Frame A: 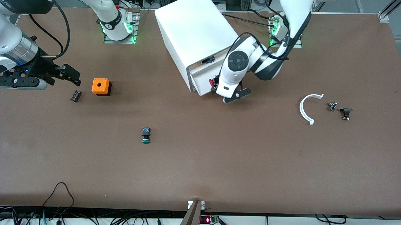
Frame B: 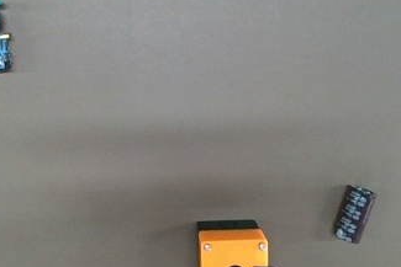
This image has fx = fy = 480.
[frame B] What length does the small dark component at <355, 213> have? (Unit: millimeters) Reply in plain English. I'd say 64 mm.
